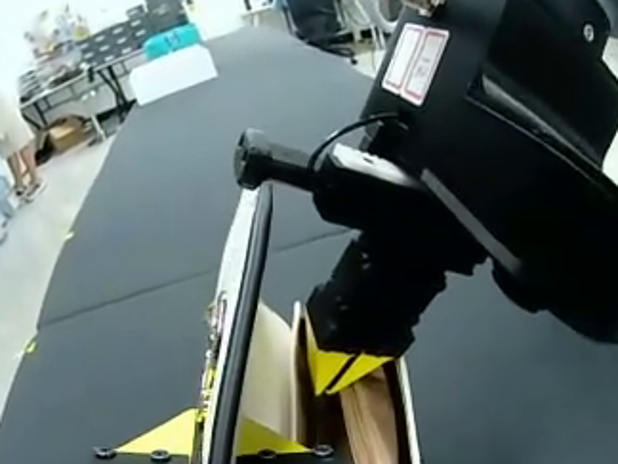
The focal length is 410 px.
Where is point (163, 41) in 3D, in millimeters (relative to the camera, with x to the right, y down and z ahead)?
(-776, -1126, 2044)

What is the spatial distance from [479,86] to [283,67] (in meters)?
1.259

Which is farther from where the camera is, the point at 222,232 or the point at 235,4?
the point at 235,4

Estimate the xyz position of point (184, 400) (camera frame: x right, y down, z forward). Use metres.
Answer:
(-0.108, 0.152, 0.329)

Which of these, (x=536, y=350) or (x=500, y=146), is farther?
(x=536, y=350)

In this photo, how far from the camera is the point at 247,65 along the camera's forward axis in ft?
4.659

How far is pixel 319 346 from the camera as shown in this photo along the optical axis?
0.172m

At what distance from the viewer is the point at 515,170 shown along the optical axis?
9.6cm

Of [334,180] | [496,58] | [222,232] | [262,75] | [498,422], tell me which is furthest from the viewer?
[262,75]

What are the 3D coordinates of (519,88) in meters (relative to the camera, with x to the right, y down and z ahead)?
(0.060, -0.039, 0.096)

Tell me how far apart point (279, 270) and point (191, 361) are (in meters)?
0.144

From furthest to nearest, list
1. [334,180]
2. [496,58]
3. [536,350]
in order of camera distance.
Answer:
[536,350] > [334,180] > [496,58]

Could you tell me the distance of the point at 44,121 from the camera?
449.6 centimetres

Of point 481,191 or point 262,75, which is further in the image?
point 262,75

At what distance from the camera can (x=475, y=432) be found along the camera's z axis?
0.261 metres

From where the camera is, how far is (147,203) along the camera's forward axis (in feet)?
2.182

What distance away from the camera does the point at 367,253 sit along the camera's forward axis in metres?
0.155

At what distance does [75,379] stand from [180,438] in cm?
36.6

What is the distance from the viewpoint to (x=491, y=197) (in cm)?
10.3

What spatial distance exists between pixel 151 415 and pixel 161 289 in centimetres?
18.2

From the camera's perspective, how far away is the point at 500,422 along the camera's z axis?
0.262 meters

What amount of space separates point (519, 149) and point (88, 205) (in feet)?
2.663

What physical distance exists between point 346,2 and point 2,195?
455.6 centimetres
